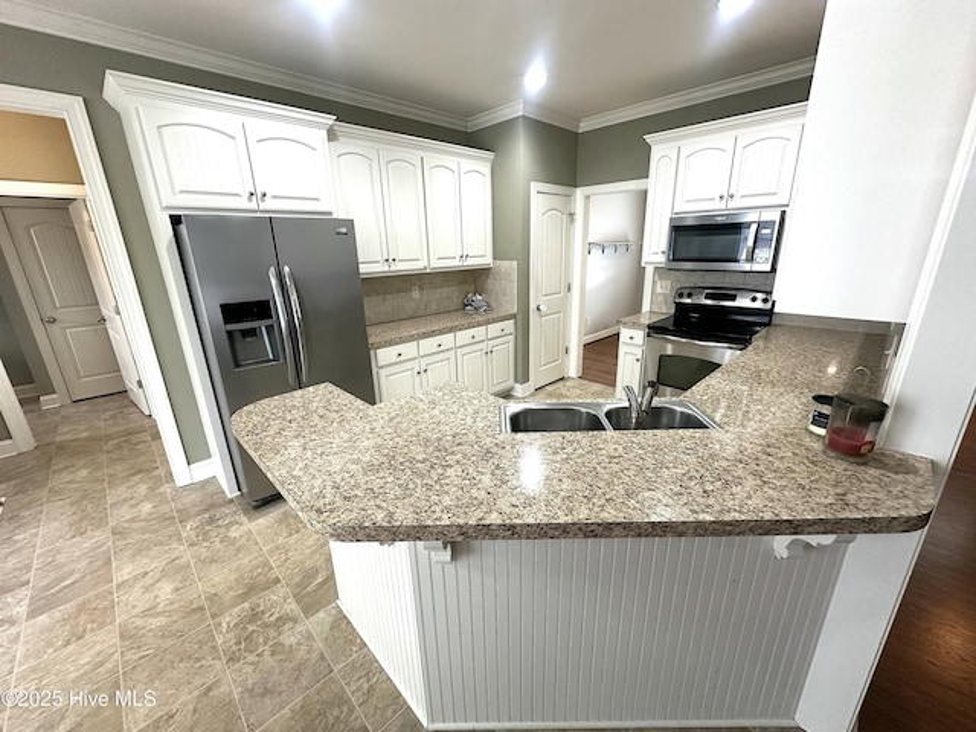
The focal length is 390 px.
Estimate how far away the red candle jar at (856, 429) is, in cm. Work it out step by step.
Edges: (862, 395), (847, 457)
Real size ≈ 15.7 cm
Size in pixels = √((862 - 847)² + (457 - 395)²) = 64 px
Distance from the camera = focal length · real size / size in pixels = 390 · 15.7 / 64 = 95.7 cm
